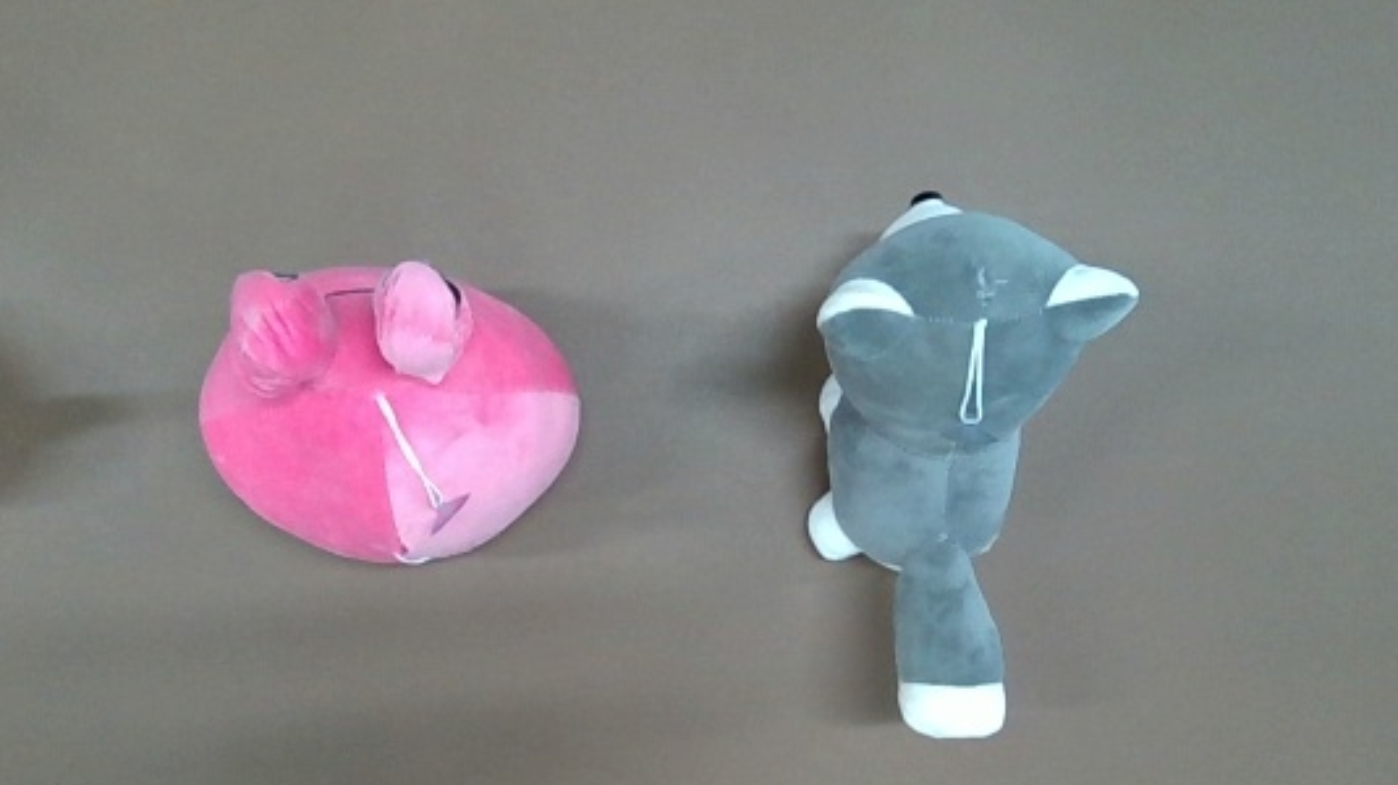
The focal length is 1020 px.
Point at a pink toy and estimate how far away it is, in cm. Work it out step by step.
Location: (386, 412)
Opposite edges: (214, 358), (562, 465)
Apparent span = √((562 − 214)² + (465 − 358)²) = 364 px
True span ≈ 17.7 cm
Depth = focal length × true span ÷ apparent span = 1020 × 17.7 ÷ 364 = 49.6 cm
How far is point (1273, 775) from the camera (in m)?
0.616
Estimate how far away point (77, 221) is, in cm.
59.2
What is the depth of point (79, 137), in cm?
58.8
